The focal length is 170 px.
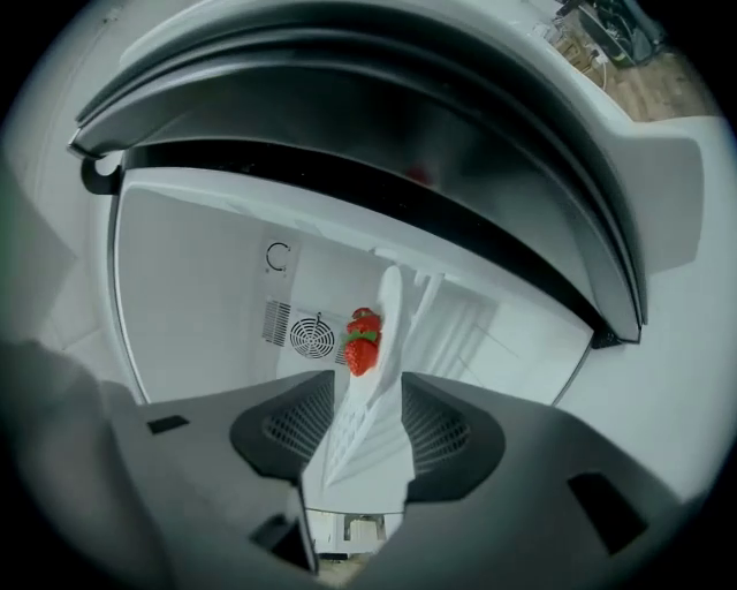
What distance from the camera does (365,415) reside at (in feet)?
0.481

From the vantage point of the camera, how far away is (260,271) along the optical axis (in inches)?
10.60

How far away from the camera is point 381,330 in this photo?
16.5 centimetres

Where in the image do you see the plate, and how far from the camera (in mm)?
(386, 335), 138 mm

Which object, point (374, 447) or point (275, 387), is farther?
point (374, 447)

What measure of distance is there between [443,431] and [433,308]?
255mm

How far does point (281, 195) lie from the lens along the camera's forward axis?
2.45 inches

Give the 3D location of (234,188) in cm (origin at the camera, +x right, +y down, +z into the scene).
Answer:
(-6.0, -4.6, 6.0)

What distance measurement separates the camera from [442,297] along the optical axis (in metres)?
0.298

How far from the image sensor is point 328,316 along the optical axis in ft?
0.958

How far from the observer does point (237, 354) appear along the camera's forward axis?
0.911ft

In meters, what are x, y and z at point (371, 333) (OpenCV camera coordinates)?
(0.004, 0.042, 0.165)

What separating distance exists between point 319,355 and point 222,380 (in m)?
0.187

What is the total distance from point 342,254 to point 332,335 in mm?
143

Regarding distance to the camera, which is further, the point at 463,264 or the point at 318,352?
the point at 318,352

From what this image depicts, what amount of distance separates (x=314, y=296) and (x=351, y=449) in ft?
0.736

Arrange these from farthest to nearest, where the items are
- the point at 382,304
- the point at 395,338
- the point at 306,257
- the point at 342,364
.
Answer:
the point at 342,364 > the point at 306,257 > the point at 382,304 > the point at 395,338

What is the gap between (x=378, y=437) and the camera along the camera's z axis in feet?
1.012
